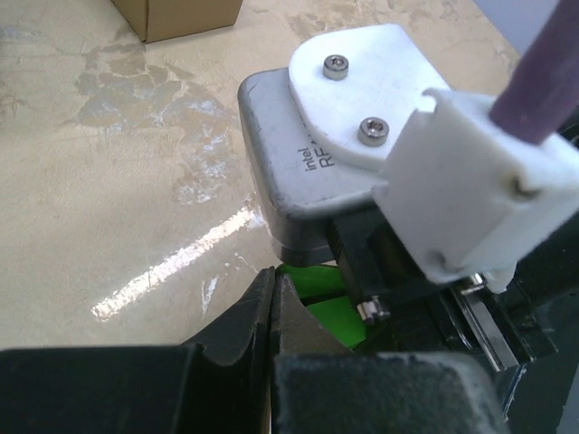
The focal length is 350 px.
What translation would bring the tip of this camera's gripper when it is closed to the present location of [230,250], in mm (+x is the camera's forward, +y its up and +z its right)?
(99, 3, -37)

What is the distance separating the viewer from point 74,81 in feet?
0.81

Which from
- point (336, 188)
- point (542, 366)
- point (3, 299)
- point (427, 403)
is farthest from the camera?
point (542, 366)

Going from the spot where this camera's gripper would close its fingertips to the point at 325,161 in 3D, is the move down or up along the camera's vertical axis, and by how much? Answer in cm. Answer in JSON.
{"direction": "up", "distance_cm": 3.5}

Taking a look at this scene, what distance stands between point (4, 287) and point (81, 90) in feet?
0.46

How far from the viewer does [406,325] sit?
0.329 feet

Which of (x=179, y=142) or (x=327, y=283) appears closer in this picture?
(x=327, y=283)

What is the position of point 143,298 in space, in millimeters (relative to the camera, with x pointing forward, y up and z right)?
(213, -48, -92)

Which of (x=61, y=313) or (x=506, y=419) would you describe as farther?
(x=506, y=419)

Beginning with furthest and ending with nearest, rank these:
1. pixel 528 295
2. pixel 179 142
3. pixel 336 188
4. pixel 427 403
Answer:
pixel 179 142 > pixel 528 295 > pixel 336 188 > pixel 427 403

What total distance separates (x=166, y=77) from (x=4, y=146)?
0.12 m

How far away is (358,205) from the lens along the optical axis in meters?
0.06

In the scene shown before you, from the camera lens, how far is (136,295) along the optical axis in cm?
21.2

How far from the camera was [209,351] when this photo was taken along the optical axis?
70 mm

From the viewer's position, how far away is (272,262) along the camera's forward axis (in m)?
0.26

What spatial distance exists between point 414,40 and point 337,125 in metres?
0.46

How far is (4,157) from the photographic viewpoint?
8.32 inches

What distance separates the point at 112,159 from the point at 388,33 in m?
0.21

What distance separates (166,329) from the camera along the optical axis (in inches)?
8.36

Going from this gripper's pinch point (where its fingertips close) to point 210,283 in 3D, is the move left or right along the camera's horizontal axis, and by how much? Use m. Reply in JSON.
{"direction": "left", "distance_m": 0.048}

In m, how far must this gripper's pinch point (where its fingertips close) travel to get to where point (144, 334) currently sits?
0.11

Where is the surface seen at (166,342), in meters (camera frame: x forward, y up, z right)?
(0.210, -0.073, -0.077)

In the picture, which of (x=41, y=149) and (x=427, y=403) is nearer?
(x=427, y=403)

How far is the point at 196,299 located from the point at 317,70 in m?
0.18

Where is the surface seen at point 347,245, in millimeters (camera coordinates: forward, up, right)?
(60, -4, 9)

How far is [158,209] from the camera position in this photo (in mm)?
237

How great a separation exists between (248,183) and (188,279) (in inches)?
3.40
